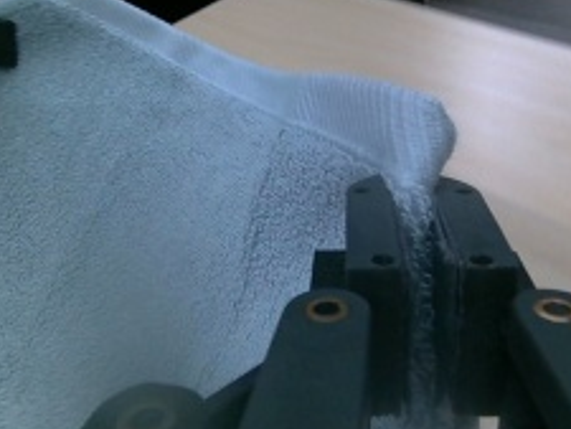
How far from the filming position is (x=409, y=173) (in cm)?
11.1

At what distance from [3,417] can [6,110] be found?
0.140 m

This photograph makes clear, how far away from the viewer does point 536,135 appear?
13.78 inches

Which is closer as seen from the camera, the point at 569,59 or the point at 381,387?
the point at 381,387

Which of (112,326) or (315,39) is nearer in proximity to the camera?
(112,326)

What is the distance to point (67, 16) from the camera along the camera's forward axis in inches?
10.54

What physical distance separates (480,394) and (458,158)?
0.985ft

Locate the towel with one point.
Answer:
(115,303)

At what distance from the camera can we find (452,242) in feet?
0.267

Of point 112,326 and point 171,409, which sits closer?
point 171,409

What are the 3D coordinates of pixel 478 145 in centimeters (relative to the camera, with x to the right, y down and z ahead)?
(13.1, -4.6, 35.9)

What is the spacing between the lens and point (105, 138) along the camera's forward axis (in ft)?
0.834

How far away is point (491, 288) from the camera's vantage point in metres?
0.073

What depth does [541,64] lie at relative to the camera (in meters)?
0.402

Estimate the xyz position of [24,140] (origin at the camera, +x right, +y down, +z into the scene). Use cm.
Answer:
(-12.2, -3.5, 27.7)

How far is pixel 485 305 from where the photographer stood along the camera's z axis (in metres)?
0.074

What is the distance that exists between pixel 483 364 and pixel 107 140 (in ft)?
0.701

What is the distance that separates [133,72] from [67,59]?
3.9 centimetres
